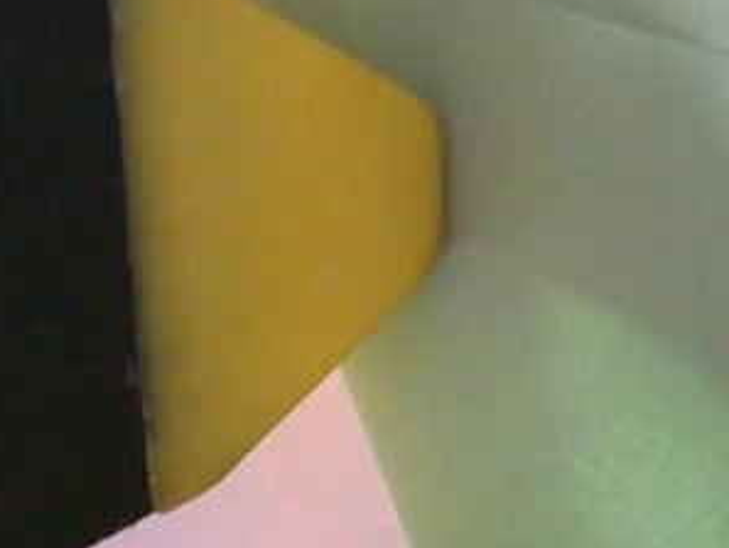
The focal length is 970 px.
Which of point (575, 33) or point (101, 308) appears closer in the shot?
point (101, 308)

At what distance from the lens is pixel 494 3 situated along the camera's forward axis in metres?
0.08

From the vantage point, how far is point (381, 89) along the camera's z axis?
7.6 cm

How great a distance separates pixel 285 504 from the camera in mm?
111

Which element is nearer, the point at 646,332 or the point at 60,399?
the point at 60,399

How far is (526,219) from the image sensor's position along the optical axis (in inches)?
3.38

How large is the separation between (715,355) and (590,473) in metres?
0.02

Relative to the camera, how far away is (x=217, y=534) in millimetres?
120

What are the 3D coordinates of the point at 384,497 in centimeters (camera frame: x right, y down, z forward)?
(0.2, 2.4, 10.2)

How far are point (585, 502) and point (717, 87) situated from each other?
0.124ft

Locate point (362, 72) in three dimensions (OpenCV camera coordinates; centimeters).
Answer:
(0.0, -1.5, 7.3)

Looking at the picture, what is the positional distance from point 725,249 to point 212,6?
1.72 inches

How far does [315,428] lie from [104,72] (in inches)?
2.35

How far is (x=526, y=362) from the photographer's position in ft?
0.29

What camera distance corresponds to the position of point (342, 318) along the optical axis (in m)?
0.07

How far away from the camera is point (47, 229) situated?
0.179 feet

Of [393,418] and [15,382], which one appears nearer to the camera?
[15,382]

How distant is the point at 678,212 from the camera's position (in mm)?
78

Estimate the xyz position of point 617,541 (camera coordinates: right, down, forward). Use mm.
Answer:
(23, 24, 86)
